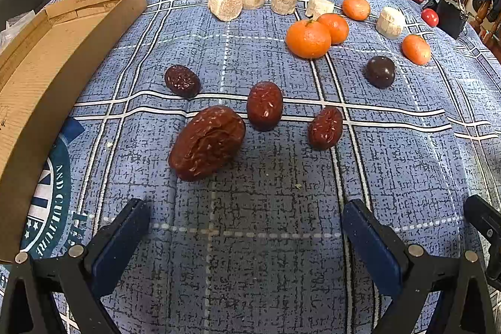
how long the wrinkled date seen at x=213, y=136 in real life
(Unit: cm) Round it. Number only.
4
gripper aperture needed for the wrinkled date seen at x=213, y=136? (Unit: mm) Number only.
27
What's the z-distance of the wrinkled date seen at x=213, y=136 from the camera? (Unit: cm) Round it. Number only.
11
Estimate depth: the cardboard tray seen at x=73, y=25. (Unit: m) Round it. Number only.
0.23
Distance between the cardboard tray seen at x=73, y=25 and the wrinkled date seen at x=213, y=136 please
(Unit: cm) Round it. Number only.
30
